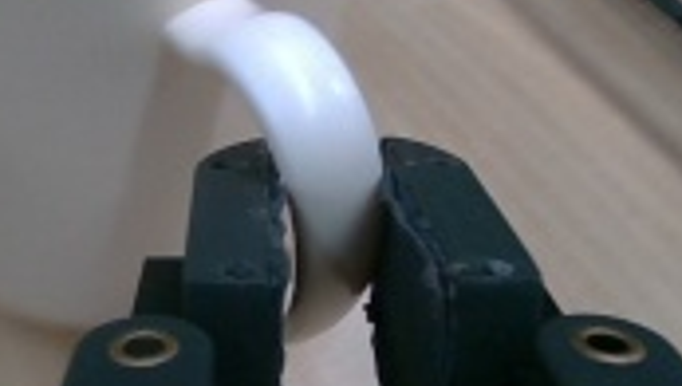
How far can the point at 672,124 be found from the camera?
0.640ft

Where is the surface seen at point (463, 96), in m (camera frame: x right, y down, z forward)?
(0.027, -0.022, 0.197)

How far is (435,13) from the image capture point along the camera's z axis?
21.3cm

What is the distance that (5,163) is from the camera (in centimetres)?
11.8

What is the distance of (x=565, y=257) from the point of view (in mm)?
172

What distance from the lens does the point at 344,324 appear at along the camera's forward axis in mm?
159

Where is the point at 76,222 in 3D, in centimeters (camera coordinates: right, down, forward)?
(-3.8, 0.4, 11.9)

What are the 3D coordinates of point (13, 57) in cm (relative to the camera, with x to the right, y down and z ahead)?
(-4.1, -1.7, 10.4)

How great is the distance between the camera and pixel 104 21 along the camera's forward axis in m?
0.092

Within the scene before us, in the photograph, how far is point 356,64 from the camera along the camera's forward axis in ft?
0.659

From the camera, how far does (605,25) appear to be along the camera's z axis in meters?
0.214

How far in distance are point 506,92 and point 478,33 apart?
2.0cm

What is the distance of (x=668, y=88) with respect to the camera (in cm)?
20.2

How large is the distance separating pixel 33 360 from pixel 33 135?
55 mm
